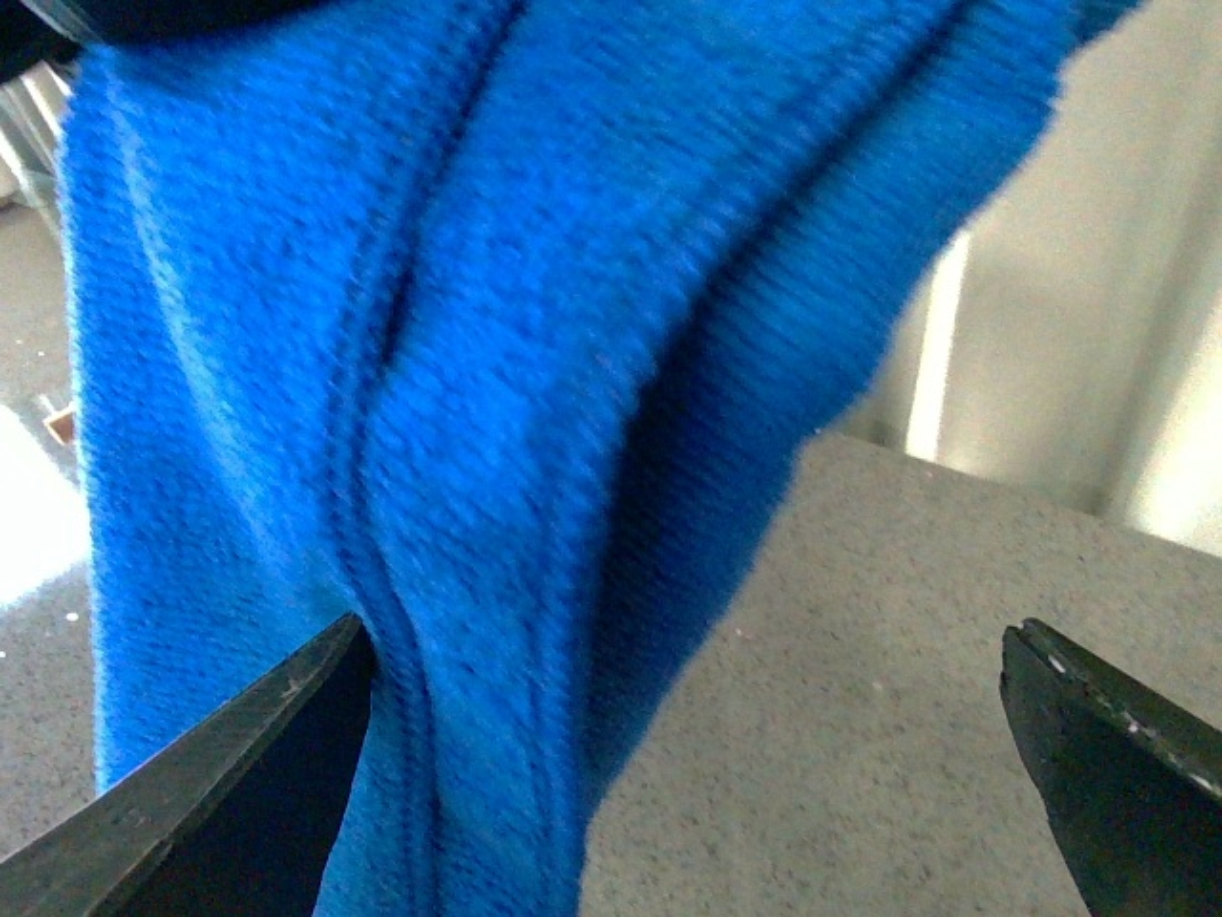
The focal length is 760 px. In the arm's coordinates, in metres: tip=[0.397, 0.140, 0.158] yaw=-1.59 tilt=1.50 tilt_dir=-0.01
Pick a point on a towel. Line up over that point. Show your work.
Towel: at (480, 383)
Going straight down, the gripper lands at: (670, 638)
Error right in the picture: about -0.015 m
Error up in the picture: about -0.005 m (measured in the arm's xy plane; from this camera angle, the point appears above the landing spot)
Picture right, in the arm's axes = (cos(yaw), sin(yaw)) = (cos(-1.59), sin(-1.59)) = (-0.019, -1.000)
Picture up, in the arm's axes = (-sin(yaw), cos(yaw)) = (1.000, -0.019)
Move = error right * picture right + error up * picture up = -0.015 * (-0.019, -1.000) + (-0.005) * (1.000, -0.019) = (-0.005, 0.015) m
Target = tip + move = (0.397, 0.140) + (-0.005, 0.015) = (0.392, 0.155) m
Length of the move = sqrt((-0.005)^2 + 0.015^2) = 0.016 m
Already lined up (within 0.02 m)? 0.016 < 0.02, so yes
